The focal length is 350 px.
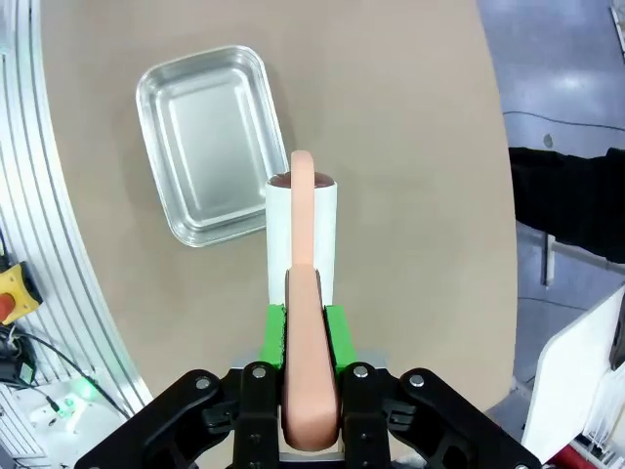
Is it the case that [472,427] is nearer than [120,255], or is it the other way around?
[472,427]

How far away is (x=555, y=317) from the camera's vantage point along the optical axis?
1.865 meters

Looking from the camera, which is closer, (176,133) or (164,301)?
(176,133)

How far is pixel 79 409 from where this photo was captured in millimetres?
491

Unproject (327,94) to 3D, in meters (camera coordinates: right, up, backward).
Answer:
(0.016, 0.173, -0.394)

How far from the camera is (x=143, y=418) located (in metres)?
0.085

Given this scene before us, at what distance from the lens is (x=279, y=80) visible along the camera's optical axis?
37.6cm

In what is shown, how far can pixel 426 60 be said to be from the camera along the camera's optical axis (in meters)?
0.417

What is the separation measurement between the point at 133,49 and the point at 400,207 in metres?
0.383

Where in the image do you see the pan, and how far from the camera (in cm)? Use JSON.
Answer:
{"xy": [206, 142], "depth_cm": 36.9}

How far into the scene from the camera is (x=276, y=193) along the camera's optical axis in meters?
0.200

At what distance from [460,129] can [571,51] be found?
6.609ft

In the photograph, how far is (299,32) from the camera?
36.9cm

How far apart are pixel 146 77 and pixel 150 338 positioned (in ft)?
0.987

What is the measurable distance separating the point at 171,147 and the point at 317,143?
0.168 m

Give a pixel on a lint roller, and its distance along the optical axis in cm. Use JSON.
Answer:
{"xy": [301, 235], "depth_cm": 18.4}

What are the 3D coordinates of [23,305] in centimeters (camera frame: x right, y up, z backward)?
(-45.9, -10.2, -42.0)

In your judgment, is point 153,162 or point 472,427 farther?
point 153,162

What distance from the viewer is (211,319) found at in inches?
16.25
